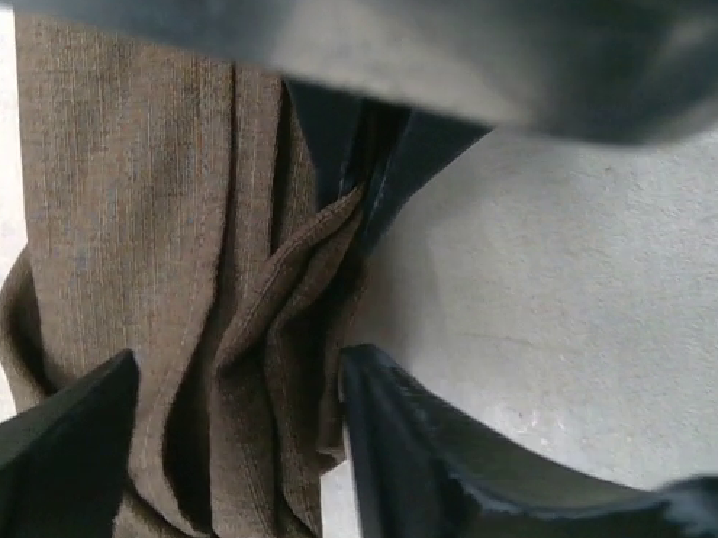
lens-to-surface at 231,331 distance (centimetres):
14.7
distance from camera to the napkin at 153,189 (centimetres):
17.5
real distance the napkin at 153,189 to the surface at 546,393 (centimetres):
12.5
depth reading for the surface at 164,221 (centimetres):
17.8
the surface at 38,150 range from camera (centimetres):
17.9
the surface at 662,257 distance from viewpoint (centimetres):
16.6
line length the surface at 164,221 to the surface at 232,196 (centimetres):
2.2
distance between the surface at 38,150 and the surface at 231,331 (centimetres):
9.1
